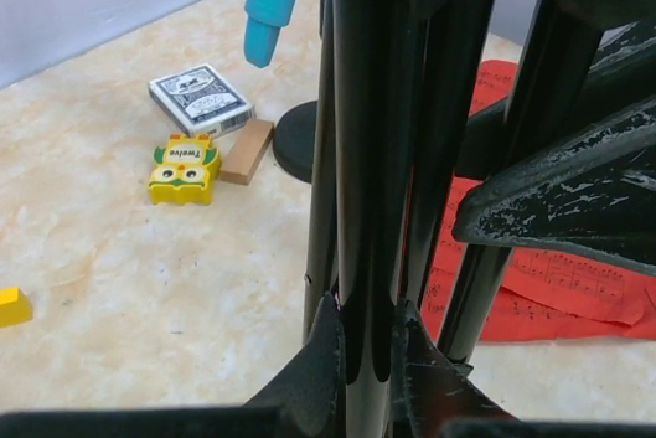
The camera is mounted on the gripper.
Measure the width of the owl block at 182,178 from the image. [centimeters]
approx. 5.1 centimeters
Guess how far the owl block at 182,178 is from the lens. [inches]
approx. 17.2 inches
